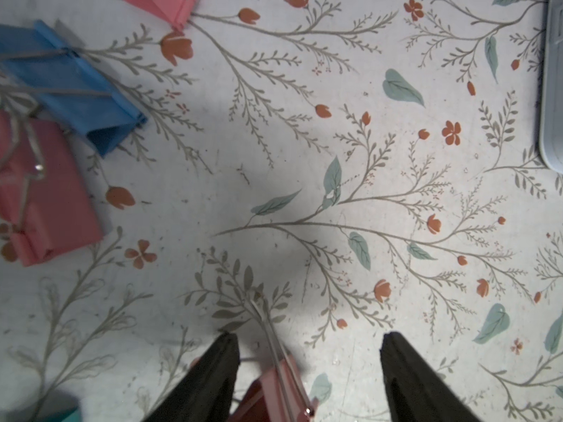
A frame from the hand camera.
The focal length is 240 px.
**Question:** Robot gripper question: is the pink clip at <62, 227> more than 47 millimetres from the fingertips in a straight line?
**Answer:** Yes

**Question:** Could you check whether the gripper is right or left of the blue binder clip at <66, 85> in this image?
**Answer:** Right

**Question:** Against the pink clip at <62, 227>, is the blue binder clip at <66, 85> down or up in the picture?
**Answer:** Up

